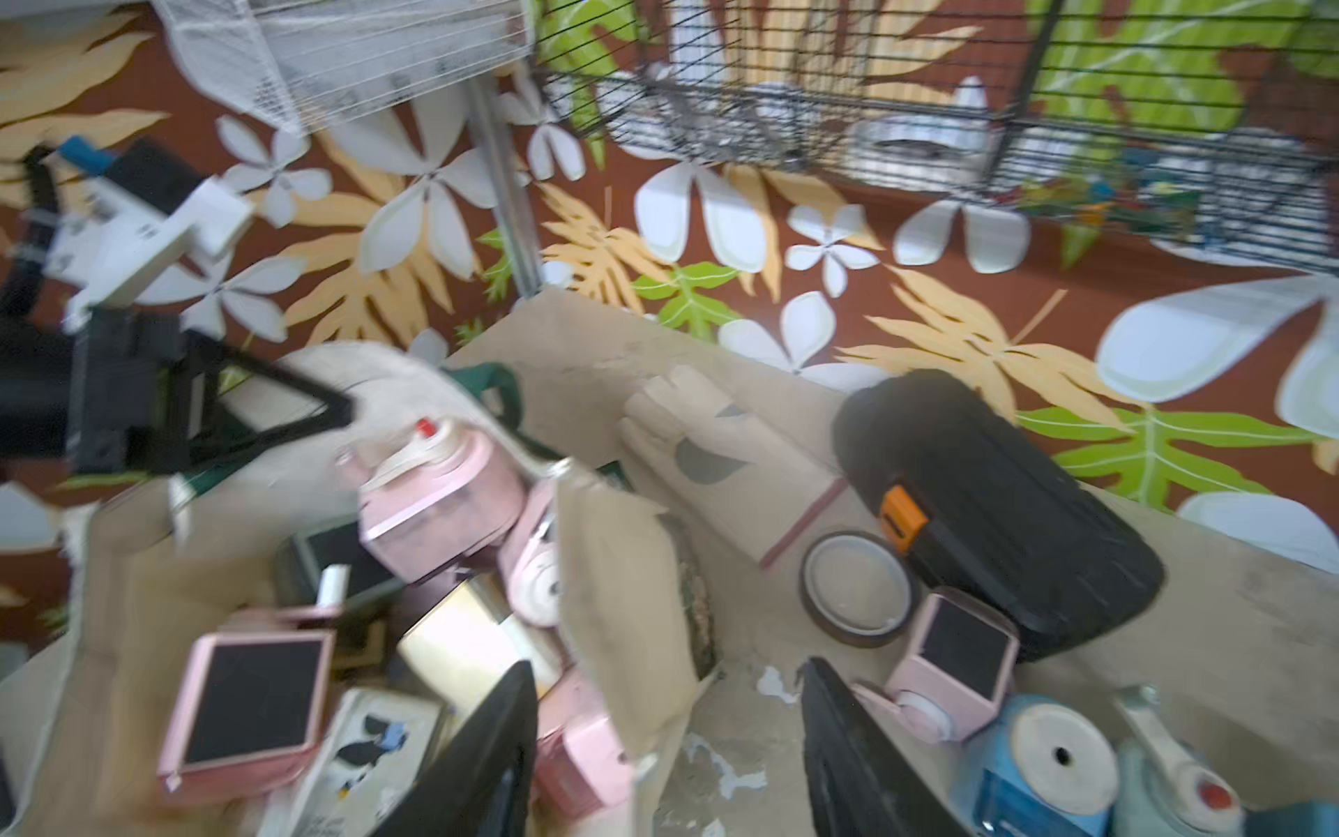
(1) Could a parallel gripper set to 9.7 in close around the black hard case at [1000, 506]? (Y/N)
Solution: Y.
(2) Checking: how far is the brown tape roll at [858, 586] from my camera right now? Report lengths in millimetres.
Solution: Around 407 mm.
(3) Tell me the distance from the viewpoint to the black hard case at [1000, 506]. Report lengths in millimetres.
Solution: About 373 mm from the camera.
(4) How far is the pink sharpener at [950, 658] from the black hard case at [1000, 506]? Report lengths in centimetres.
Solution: I'd say 14.0 cm.
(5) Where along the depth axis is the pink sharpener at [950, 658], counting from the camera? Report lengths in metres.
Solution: The pink sharpener at [950, 658] sits about 0.294 m away.
